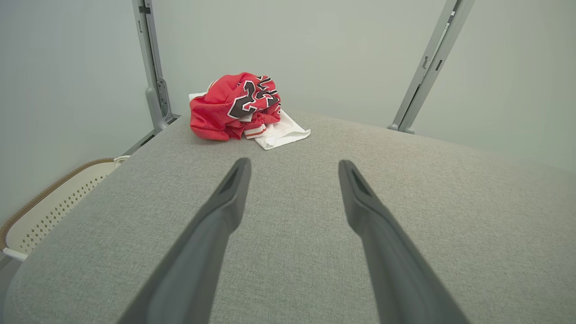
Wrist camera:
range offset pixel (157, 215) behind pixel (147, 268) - 4.4 centimetres
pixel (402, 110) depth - 83.3 centimetres
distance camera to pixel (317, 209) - 28.6 centimetres
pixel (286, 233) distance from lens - 25.7 centimetres
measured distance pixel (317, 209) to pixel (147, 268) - 19.7 centimetres
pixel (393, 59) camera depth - 73.9 centimetres
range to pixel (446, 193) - 34.1 centimetres
